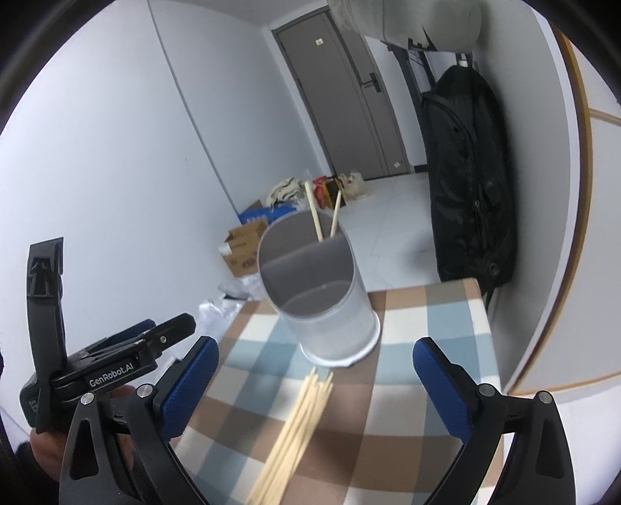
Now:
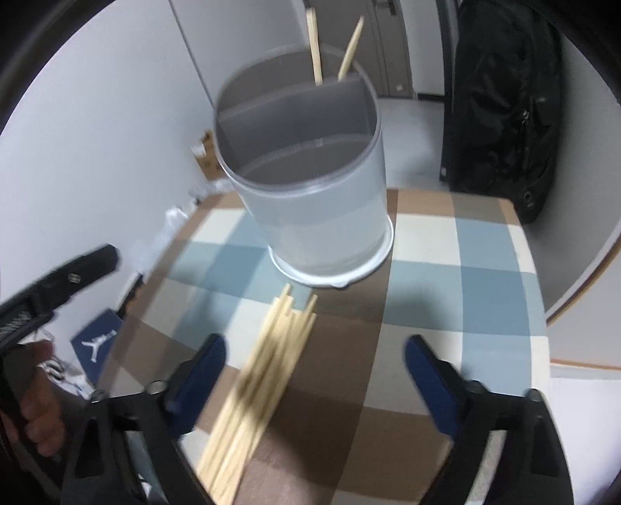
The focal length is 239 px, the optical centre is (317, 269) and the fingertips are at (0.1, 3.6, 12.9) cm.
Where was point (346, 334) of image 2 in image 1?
[352, 393]
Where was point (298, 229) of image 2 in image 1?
[317, 337]
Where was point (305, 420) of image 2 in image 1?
[327, 447]
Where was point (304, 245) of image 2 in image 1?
[322, 345]
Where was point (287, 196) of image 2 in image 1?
[310, 321]
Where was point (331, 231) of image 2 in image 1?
[336, 336]
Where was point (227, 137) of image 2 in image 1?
[269, 280]
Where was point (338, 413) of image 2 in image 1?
[348, 441]
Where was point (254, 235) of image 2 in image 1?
[287, 335]
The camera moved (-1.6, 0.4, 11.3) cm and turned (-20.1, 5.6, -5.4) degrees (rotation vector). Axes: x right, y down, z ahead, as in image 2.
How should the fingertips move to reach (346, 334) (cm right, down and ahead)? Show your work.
In image 1: (352, 393)
Lens distortion: too large to triangulate
Estimated depth ≈ 16.6 cm
Right of the camera = (x - centre x) × depth / focal length = (346 - 317) × 16.6 / 239 = 2.0 cm
Down from the camera = (y - centre y) × depth / focal length = (334 - 269) × 16.6 / 239 = 4.5 cm
Offset = (right, down, depth) - fingertips = (2.0, 4.5, 16.6) - (0.1, 3.6, 12.9) = (1.9, 0.9, 3.7) cm
Between the fingers? no
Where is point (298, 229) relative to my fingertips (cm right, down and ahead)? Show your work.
In image 1: (317, 337)
Lens distortion: too large to triangulate
Estimated depth ≈ 14.3 cm
Right of the camera = (x - centre x) × depth / focal length = (298 - 317) × 14.3 / 239 = -1.1 cm
Down from the camera = (y - centre y) × depth / focal length = (229 - 269) × 14.3 / 239 = -2.4 cm
Offset = (right, down, depth) - fingertips = (-1.1, -2.4, 14.3) - (0.1, 3.6, 12.9) = (-1.2, -6.0, 1.4) cm
Between the fingers? no
